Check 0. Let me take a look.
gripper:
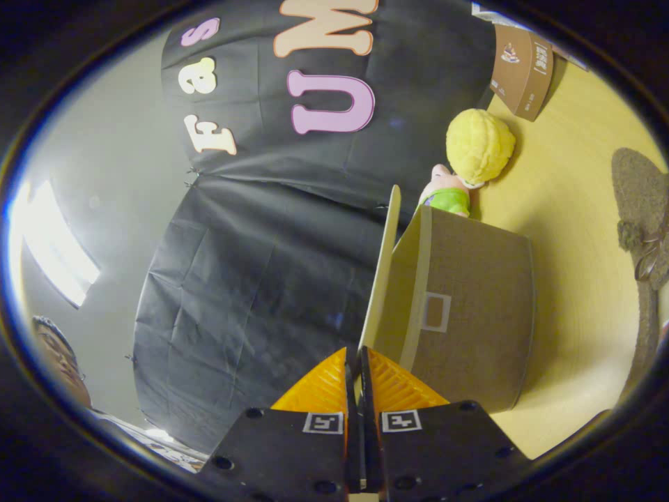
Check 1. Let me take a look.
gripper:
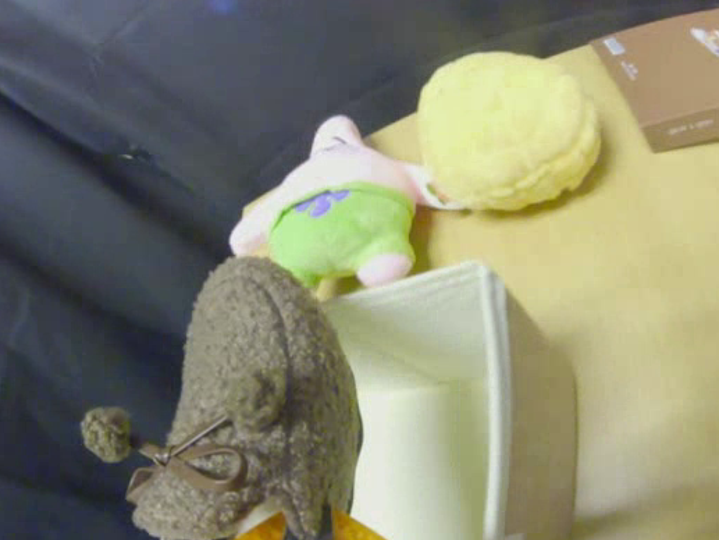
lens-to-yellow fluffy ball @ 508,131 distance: 31.8 centimetres
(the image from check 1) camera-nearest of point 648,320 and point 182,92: point 648,320
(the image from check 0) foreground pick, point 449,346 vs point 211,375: point 449,346
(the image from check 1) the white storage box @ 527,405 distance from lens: 17.2 centimetres
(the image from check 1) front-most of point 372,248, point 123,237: point 372,248
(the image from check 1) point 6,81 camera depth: 52.0 centimetres
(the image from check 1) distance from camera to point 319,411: 13.5 centimetres
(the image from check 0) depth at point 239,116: 74.1 centimetres
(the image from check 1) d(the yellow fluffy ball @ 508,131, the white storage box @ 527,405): 23.8 centimetres
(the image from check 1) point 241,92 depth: 64.1 centimetres
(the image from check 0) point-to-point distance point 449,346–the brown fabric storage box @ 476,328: 3.6 centimetres
